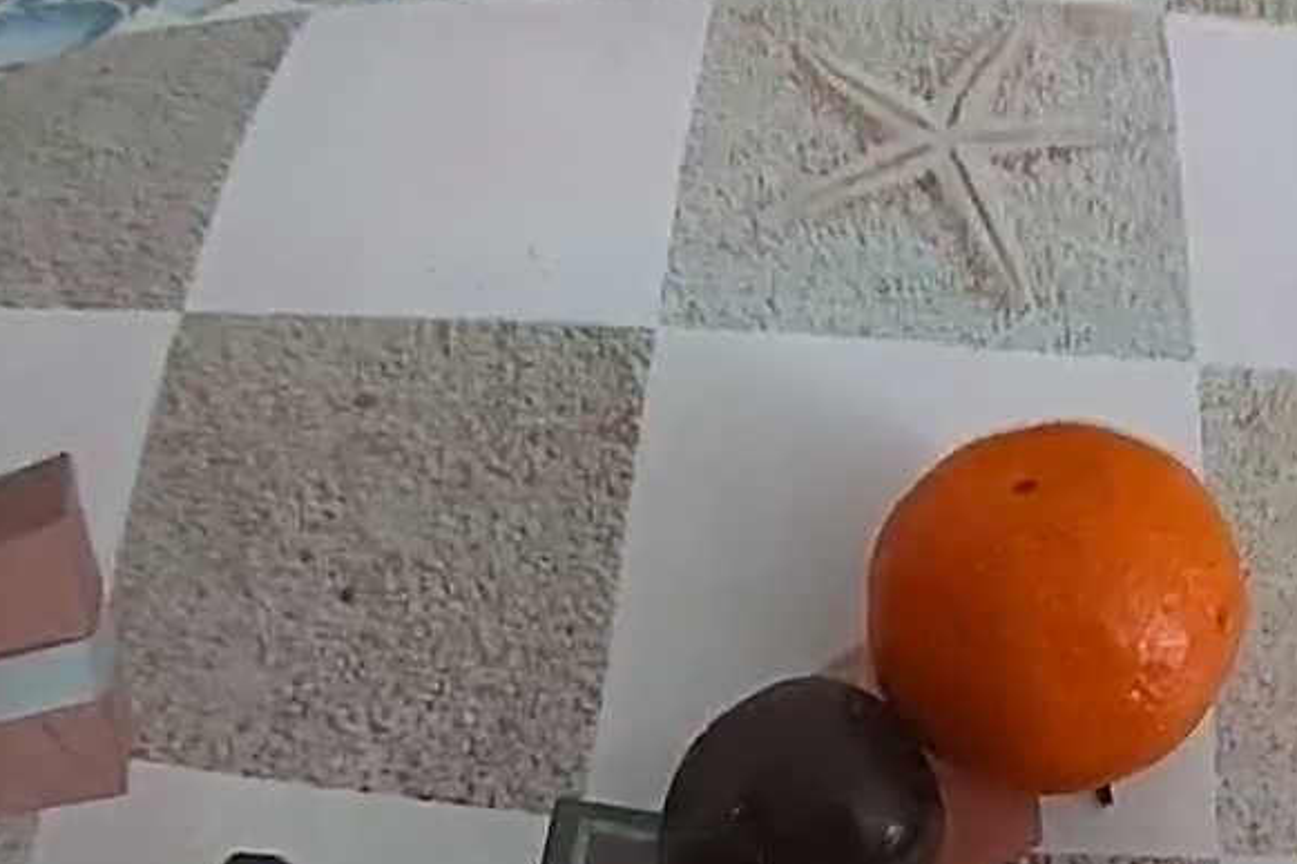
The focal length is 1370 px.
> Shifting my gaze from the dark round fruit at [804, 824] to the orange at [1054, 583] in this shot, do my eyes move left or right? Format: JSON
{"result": "right"}
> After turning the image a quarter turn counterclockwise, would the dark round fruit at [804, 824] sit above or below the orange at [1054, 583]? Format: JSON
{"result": "below"}
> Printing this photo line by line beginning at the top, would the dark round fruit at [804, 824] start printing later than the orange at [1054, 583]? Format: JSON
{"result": "yes"}
